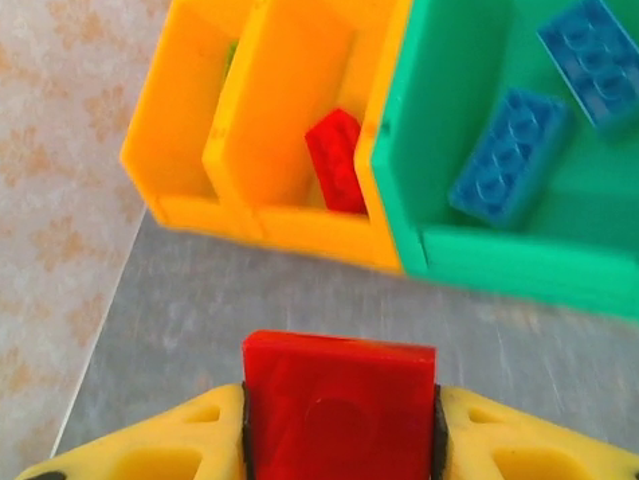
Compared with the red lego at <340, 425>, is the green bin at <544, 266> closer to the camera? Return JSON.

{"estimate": false}

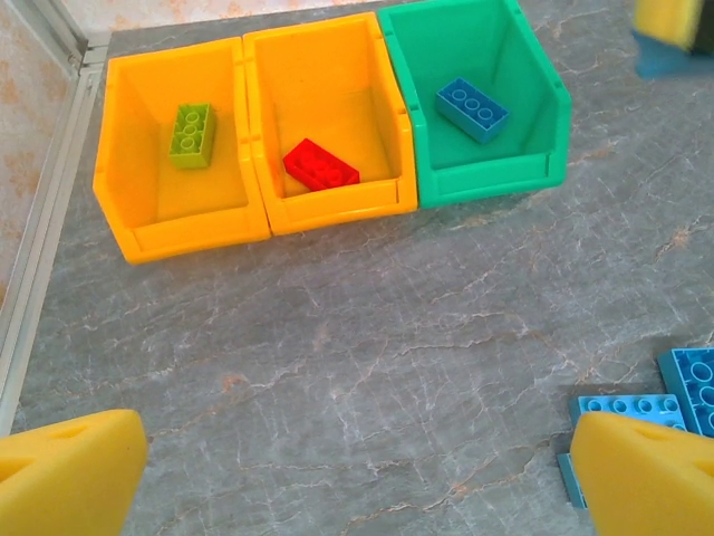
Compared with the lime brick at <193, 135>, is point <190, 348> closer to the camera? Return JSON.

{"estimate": true}

